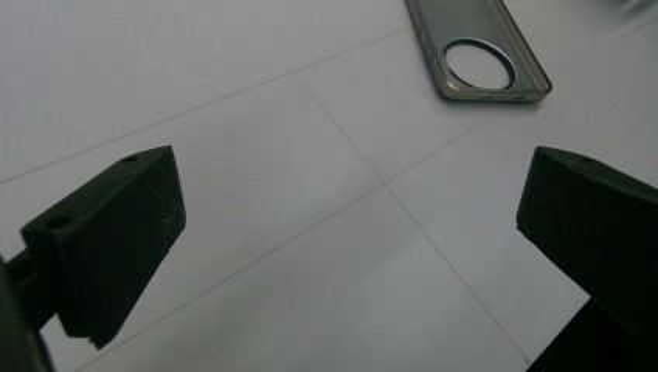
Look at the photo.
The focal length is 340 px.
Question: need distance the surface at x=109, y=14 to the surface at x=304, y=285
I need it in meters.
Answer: I'd say 0.206 m.

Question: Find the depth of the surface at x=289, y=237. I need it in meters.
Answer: About 0.162 m from the camera.

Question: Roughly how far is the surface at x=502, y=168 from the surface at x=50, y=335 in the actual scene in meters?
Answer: It comes to 0.233 m.

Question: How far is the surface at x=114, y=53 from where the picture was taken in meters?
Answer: That's 0.196 m.

